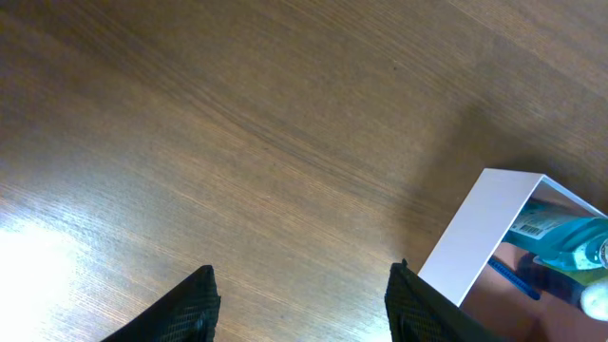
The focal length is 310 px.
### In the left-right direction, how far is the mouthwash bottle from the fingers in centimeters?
right by 25.7 cm

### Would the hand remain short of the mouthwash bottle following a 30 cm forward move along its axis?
no

